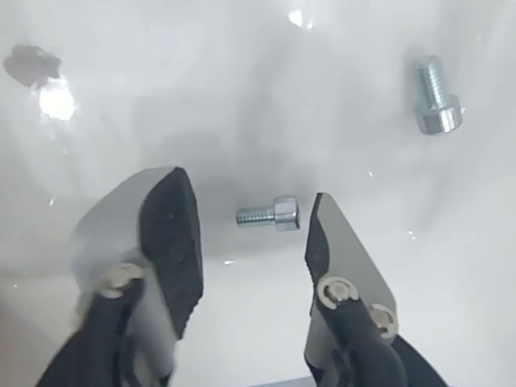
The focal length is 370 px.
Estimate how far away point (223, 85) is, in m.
0.13
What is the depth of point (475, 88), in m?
0.13
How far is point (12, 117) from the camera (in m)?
0.13
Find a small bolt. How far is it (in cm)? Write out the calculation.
Location: (438, 114)
Opposite edges: (427, 57), (443, 132)
Apparent size = √((443 - 427)² + (132 - 57)²) = 77 px
Physical size ≈ 2.7 cm
Distance from the camera = focal length · physical size / apparent size = 370 · 2.7 / 77 = 13.0 cm
